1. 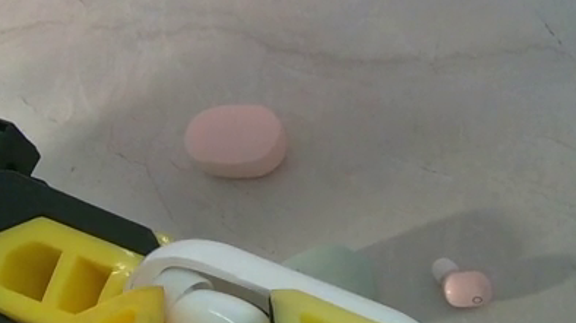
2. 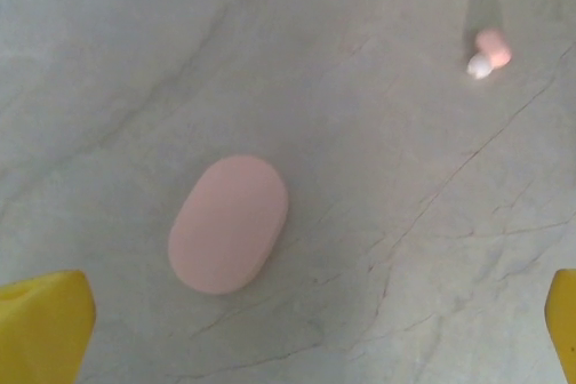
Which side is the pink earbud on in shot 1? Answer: right
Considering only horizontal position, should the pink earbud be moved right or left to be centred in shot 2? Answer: left
